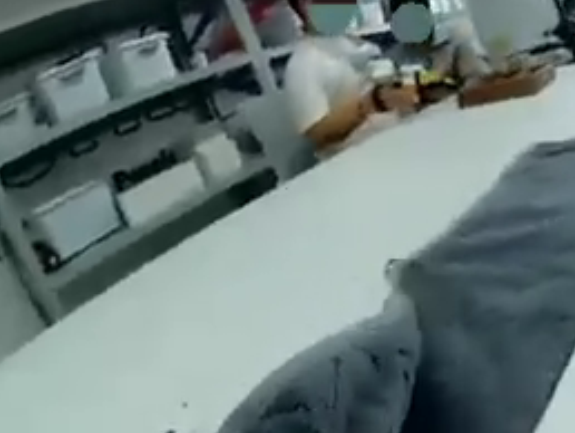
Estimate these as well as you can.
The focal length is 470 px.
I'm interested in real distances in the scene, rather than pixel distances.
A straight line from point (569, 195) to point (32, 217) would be 215 cm long.
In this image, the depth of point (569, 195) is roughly 42 cm.
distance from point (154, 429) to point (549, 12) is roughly 615 cm
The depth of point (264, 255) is 65 cm.
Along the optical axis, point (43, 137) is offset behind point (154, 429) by 143 cm.
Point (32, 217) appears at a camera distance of 198 cm.
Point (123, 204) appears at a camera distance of 216 cm.
